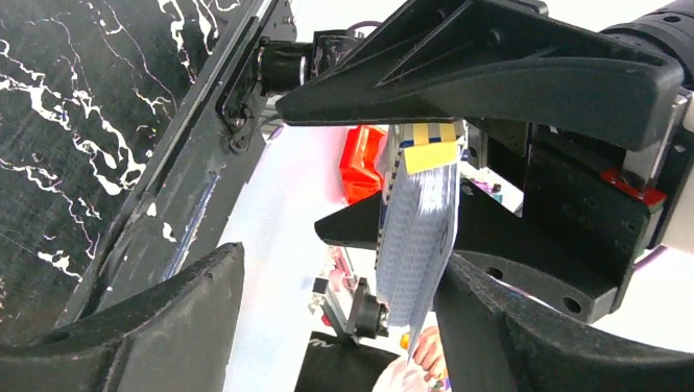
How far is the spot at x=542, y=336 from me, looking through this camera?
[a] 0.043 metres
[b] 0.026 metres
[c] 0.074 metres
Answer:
[c] 0.074 metres
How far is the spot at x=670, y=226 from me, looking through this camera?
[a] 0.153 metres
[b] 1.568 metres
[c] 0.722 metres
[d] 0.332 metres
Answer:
[a] 0.153 metres
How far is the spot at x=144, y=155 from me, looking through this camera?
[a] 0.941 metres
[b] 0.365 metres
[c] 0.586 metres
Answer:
[b] 0.365 metres
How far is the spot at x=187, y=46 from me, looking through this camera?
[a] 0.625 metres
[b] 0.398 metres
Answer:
[b] 0.398 metres
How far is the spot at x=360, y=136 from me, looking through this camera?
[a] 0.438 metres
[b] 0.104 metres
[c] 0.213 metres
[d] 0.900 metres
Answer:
[d] 0.900 metres
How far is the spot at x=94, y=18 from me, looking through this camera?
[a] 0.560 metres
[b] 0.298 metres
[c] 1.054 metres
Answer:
[b] 0.298 metres
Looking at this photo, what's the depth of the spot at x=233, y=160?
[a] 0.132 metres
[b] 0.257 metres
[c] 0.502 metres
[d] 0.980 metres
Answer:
[c] 0.502 metres
